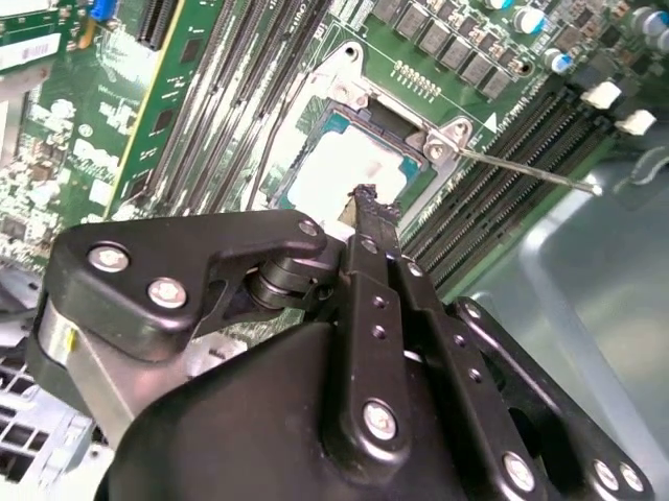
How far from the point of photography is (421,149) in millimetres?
180

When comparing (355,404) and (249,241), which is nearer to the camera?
(355,404)

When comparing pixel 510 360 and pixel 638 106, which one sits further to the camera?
pixel 638 106

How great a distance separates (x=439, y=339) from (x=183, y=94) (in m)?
0.137

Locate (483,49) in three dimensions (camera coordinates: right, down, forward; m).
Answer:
(0.058, -0.077, 0.158)

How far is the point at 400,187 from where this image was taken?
0.604 ft

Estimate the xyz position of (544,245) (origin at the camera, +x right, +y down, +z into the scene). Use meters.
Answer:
(0.101, -0.001, 0.198)

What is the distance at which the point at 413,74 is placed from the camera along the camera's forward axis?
0.539 ft

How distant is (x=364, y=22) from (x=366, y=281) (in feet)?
0.355

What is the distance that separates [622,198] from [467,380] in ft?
0.460

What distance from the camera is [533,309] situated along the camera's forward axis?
0.602 feet

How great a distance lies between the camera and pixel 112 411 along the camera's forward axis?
0.205 ft

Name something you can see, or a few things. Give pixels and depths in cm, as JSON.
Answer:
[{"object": "cpu", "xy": [336, 172], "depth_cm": 18.1}]

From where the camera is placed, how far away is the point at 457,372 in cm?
8.2

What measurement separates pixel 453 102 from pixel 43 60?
14.8cm

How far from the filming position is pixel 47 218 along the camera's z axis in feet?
0.682

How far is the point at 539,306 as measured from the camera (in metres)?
0.181

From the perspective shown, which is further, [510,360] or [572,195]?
[572,195]
